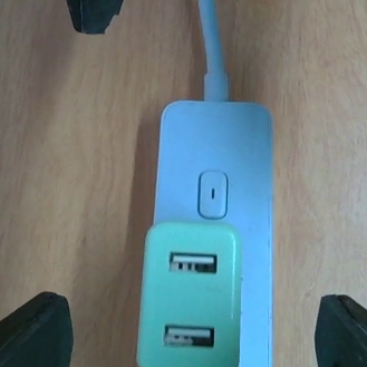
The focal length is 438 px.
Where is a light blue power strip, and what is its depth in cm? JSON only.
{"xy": [218, 151], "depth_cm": 16.7}
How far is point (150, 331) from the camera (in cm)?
10.8
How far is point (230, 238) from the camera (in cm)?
11.4
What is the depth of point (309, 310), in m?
0.177
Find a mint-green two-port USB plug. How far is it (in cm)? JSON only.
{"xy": [193, 302], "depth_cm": 11.0}
